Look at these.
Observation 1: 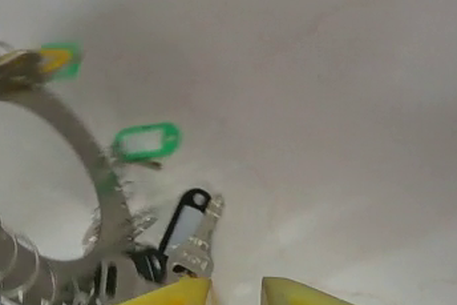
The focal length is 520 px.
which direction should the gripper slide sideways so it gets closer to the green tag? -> left
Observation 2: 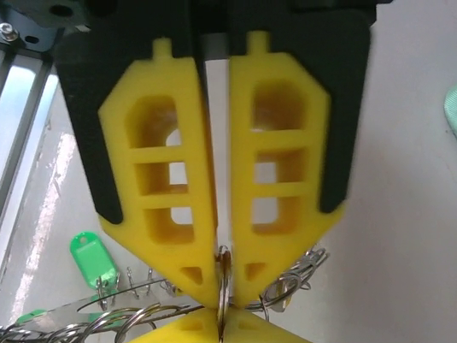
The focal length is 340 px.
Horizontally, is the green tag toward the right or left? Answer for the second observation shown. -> left
